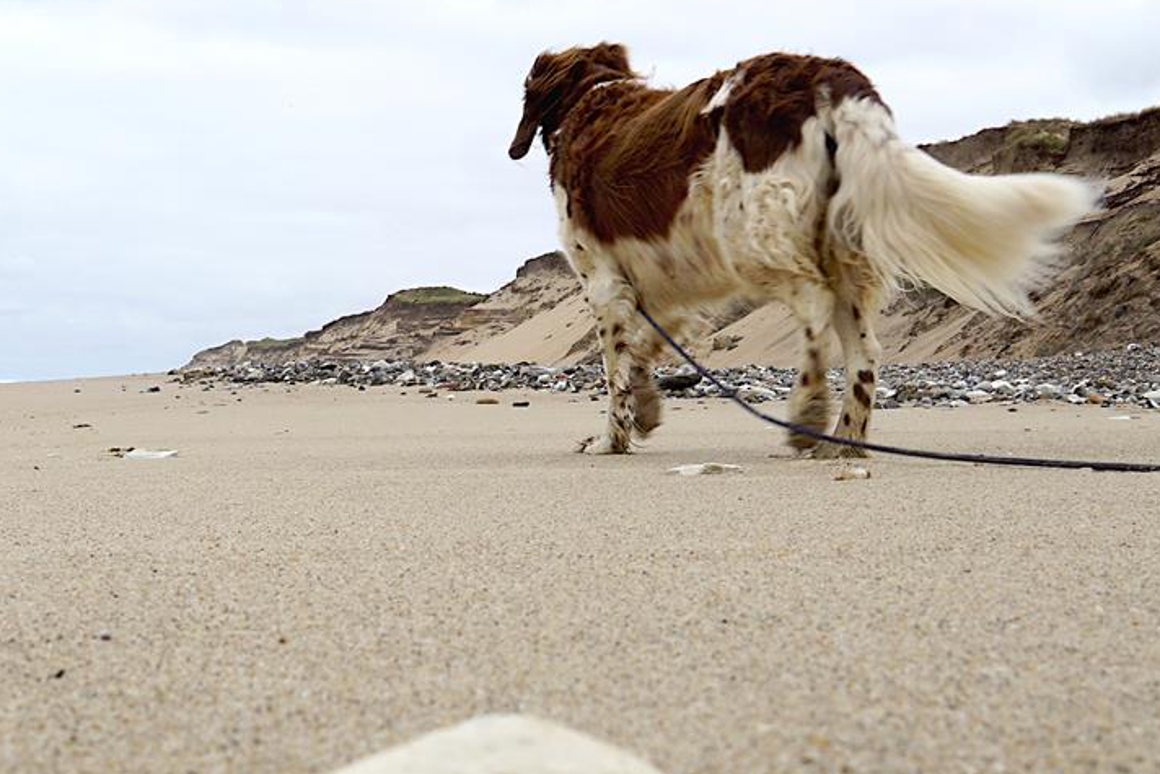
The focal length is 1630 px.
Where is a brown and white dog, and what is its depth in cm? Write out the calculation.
Position in the image: (771, 214)
Edge pixels: (507, 152), (1051, 256)
Span in pixels = sqrt((1051 - 507)^2 + (256 - 152)^2) = 554 px
Actual span: about 73.0 cm
Distance = focal length * actual span / span in pixels = 1630 * 73.0 / 554 = 214.8 cm
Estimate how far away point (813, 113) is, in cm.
207.1
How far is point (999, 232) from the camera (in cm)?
194.7
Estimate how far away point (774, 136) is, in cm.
209.5
